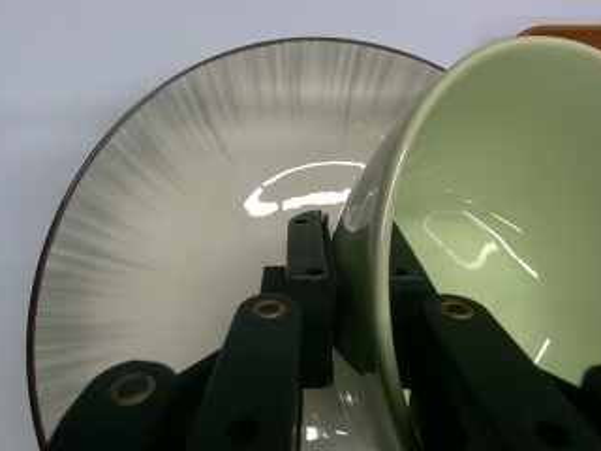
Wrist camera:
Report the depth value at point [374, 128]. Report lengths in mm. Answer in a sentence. Point [374, 128] has a depth from the camera of 159 millimeters.
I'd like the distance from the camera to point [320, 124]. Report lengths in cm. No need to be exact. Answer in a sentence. The distance between the lens and point [320, 124] is 15 centimeters.
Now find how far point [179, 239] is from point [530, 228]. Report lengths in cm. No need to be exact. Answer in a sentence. A straight line from point [530, 228] to point [179, 239] would be 14 centimeters long.
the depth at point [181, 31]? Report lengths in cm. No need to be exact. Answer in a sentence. Point [181, 31] has a depth from the camera of 16 centimeters.
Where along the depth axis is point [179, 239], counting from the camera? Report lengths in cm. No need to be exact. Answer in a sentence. Seen from the camera, point [179, 239] lies at a depth of 13 centimeters.
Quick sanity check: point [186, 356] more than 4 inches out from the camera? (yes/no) yes
